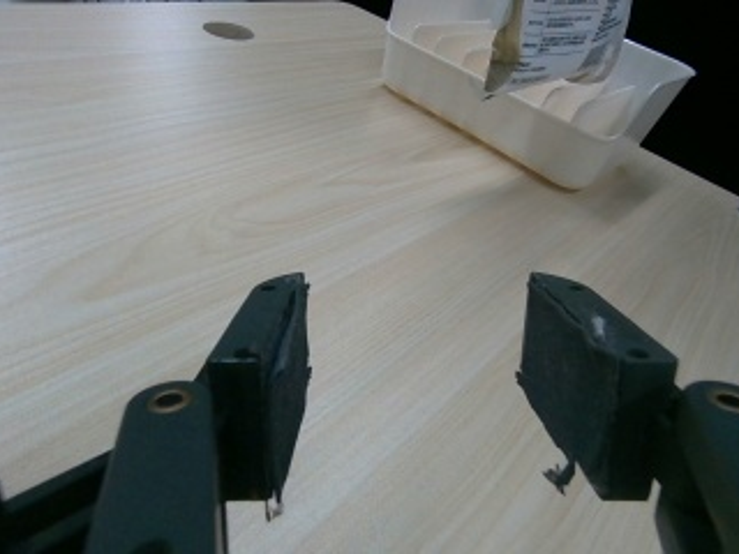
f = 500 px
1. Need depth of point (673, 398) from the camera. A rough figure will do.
Roughly 3 in from the viewpoint.
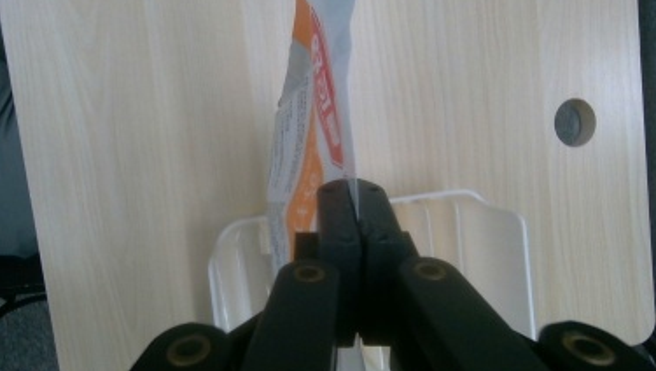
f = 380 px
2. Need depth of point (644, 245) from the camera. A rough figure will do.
Roughly 17 in from the viewpoint.
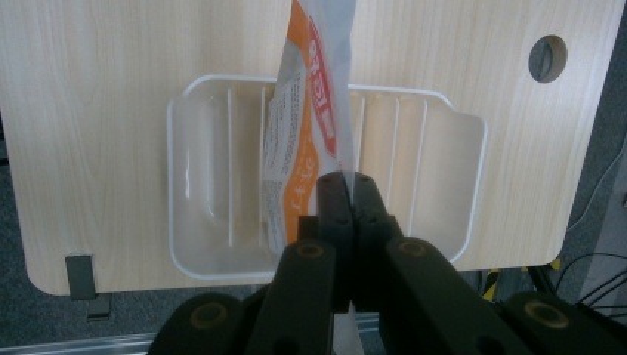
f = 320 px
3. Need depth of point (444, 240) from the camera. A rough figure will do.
Roughly 11 in from the viewpoint.
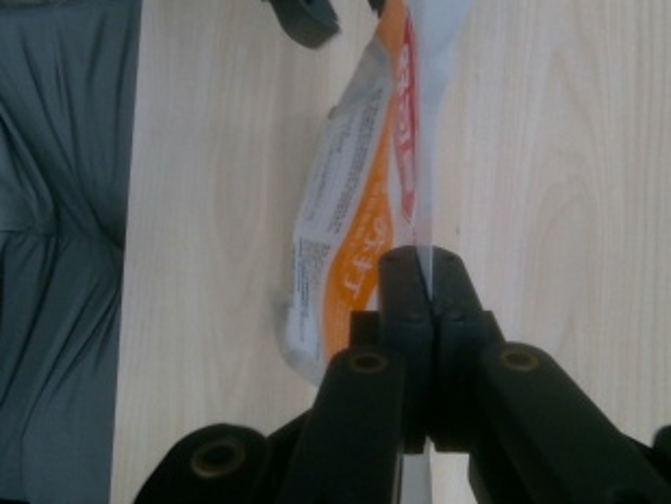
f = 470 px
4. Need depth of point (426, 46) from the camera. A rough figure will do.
Roughly 4 in from the viewpoint.
